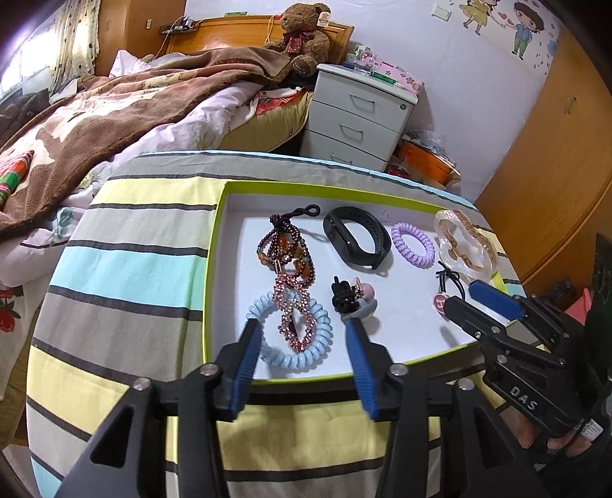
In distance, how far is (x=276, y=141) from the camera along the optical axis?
2.607 ft

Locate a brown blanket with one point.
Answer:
[114,111]

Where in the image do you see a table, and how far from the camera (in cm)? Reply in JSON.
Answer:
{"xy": [126, 268], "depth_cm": 14.7}

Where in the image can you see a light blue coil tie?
(298,361)

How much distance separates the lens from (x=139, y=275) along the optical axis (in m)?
0.147

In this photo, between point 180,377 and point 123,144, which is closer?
point 180,377

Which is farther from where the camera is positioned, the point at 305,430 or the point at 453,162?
the point at 453,162

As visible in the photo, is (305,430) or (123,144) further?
(123,144)

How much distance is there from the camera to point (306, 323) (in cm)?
14.6

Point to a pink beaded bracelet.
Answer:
(294, 310)

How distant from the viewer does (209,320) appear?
11.6 centimetres

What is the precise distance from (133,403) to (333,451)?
0.374 ft

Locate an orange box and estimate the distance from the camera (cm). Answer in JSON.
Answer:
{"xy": [428, 161], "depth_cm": 95.7}

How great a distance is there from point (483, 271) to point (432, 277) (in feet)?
0.189

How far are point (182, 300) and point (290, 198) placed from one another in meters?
0.122

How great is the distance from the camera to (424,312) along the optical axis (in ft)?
0.589

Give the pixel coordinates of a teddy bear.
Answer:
(301, 34)

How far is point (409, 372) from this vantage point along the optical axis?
0.074m

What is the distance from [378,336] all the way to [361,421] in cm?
6.2

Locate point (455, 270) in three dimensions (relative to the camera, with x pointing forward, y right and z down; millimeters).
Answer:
(214, 164, 7)

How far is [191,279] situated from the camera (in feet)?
0.510

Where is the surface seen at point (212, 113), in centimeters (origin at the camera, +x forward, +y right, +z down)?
(45.0, -21.5, -35.9)

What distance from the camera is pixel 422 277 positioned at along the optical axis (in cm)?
20.3
